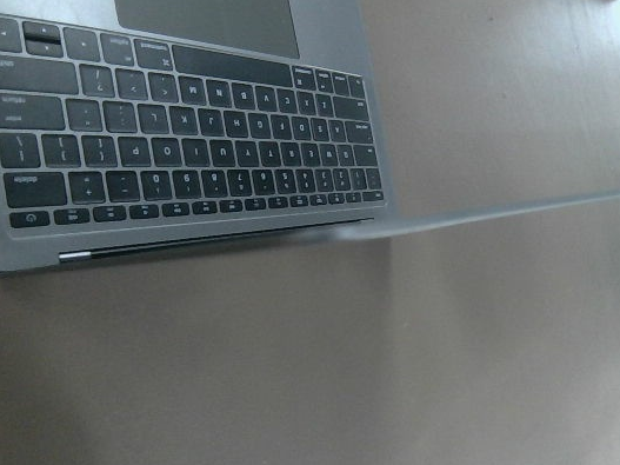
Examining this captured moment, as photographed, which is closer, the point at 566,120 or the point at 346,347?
the point at 346,347

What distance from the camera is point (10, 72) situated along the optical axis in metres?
0.261

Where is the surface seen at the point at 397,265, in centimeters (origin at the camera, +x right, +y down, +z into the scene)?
(7.2, 2.7, 45.2)

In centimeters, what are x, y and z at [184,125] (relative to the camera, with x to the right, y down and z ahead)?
(-7.3, -6.2, 32.1)

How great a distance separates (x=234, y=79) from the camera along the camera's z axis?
354 mm

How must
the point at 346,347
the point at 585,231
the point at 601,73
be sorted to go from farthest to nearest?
the point at 601,73 → the point at 585,231 → the point at 346,347

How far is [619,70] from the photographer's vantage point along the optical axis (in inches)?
39.50

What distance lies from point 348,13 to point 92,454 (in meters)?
0.368

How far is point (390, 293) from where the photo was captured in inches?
17.31

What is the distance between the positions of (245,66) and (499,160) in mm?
358

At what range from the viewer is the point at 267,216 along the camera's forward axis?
0.354 metres

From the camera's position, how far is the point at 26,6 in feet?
0.893

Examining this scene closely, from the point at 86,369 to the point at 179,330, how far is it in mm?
54

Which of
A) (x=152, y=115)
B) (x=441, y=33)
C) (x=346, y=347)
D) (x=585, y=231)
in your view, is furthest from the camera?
(x=585, y=231)

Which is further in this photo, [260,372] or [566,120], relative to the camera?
[566,120]

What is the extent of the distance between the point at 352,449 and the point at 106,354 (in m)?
0.192

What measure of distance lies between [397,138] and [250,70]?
16.8cm

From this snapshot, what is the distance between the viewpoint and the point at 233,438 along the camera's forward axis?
1.041 ft

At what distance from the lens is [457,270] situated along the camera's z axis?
0.513m

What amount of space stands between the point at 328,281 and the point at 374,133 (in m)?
0.133

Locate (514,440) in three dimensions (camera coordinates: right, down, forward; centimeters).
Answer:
(20.3, 20.7, 53.3)

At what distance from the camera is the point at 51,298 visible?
263mm

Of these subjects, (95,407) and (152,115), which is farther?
(152,115)
